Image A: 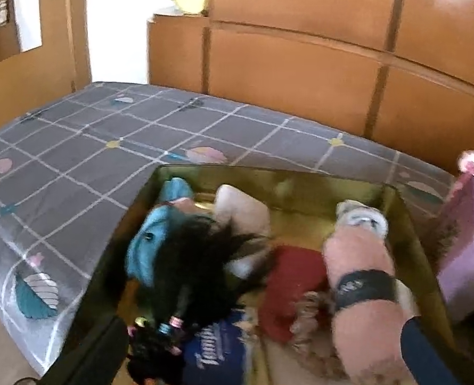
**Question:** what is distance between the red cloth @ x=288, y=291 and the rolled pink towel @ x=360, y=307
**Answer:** 0.064 m

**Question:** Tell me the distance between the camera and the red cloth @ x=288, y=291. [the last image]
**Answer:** 0.251 m

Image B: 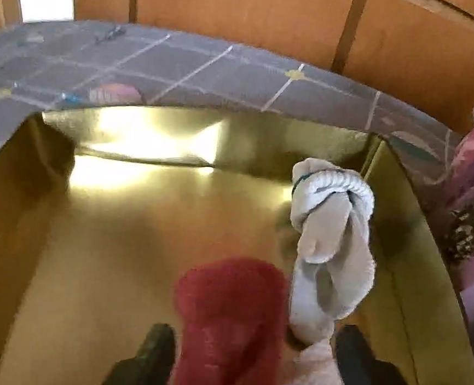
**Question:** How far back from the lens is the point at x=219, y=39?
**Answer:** 0.485 m

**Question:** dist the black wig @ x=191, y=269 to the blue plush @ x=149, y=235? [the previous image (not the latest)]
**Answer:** 0.058 m

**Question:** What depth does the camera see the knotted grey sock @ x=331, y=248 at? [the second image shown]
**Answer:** 0.169 m

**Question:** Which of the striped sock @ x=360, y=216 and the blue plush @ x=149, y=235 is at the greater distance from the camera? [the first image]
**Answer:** the striped sock

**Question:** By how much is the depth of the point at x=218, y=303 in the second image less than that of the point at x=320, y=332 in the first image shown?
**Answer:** 0.070 m

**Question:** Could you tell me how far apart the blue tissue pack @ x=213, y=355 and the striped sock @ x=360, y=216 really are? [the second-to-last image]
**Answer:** 0.198 m

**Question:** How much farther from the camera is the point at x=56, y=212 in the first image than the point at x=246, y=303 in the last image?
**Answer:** 0.230 m

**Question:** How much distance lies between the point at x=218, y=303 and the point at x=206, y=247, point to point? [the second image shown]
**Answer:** 0.068 m

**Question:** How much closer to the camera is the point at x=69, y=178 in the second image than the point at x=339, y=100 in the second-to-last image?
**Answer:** 0.349 m

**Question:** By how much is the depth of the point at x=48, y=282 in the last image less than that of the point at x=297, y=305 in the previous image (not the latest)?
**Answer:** 0.058 m

